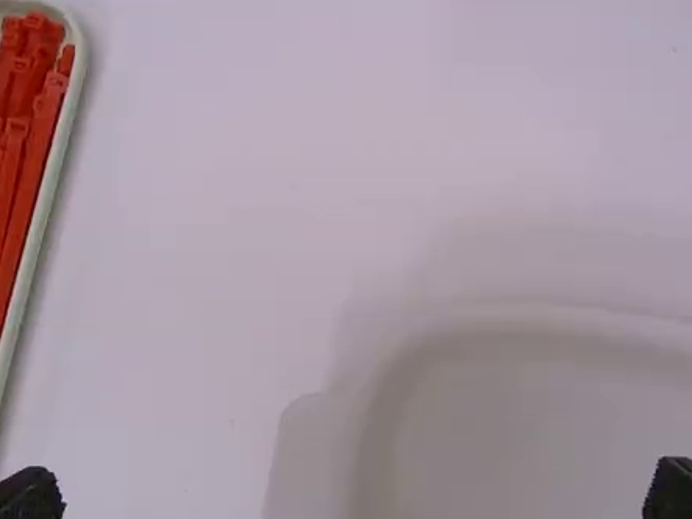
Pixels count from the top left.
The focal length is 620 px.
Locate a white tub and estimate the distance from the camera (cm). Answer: 584,361, 24.8 centimetres
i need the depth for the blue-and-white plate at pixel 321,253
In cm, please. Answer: There isn't a blue-and-white plate in this view.
